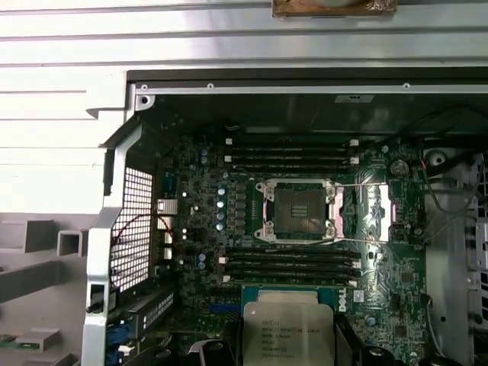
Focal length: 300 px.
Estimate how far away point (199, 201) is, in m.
0.36
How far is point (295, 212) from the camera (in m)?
0.35
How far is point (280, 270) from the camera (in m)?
0.34
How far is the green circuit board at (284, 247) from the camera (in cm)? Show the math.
True size ≈ 28.4 cm
Endpoints: (176, 246), (424, 250)
Size in pixels = √((424 - 176)² + (250 - 246)²) = 248 px
Distance = focal length × true size / size in pixels = 300 × 28.4 / 248 = 34.4 cm
